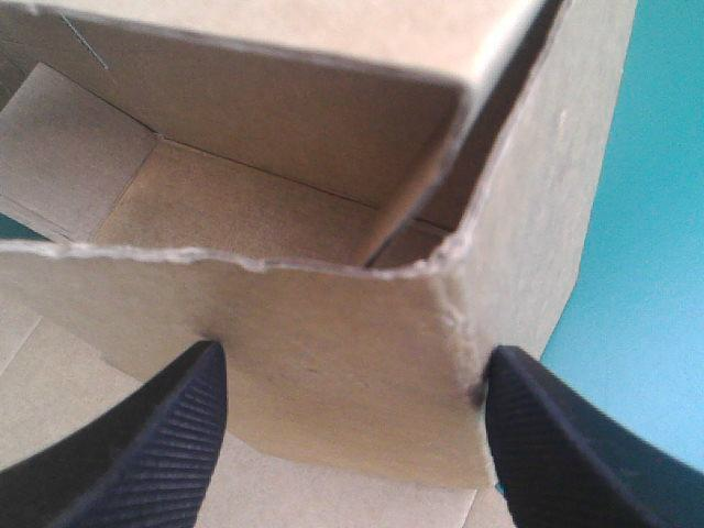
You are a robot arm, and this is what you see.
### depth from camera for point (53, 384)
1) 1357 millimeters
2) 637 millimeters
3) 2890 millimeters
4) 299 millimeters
4) 299 millimeters

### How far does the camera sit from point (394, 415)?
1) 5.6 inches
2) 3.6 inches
1) 5.6 inches

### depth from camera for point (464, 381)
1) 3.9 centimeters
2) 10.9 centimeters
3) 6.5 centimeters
2) 10.9 centimeters

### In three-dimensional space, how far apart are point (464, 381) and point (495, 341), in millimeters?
15 millimeters

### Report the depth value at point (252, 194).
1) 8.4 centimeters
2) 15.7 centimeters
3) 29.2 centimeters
3) 29.2 centimeters

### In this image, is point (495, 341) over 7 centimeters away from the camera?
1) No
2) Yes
2) Yes

